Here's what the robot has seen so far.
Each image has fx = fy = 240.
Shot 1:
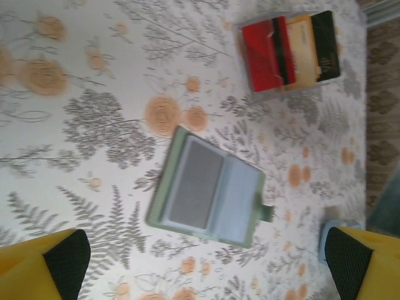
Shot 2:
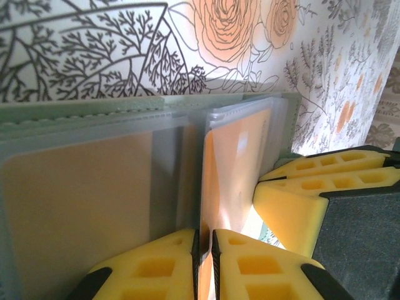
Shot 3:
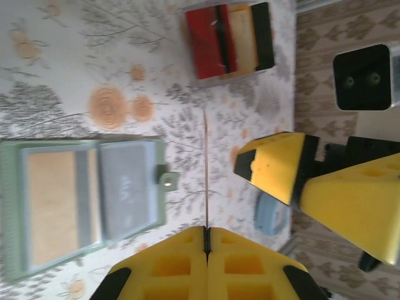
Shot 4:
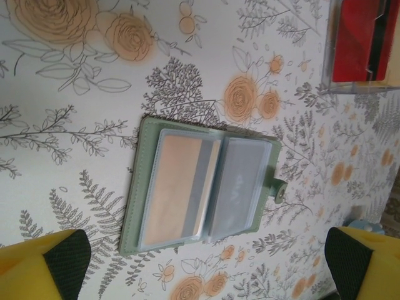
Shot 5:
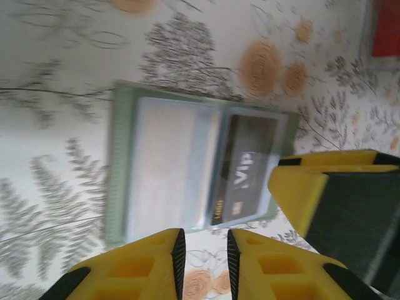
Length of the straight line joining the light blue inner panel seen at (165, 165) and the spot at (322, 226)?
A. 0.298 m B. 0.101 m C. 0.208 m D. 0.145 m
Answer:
B
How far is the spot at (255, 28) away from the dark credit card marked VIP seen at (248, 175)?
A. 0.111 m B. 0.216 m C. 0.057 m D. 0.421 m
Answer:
A
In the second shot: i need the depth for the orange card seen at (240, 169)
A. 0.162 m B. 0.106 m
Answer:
B
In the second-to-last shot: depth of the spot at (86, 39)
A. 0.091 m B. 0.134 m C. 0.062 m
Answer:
B
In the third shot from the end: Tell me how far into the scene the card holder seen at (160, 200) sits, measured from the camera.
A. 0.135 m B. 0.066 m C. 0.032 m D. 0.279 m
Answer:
D
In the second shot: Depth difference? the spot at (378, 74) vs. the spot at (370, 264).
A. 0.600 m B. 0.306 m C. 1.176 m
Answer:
B
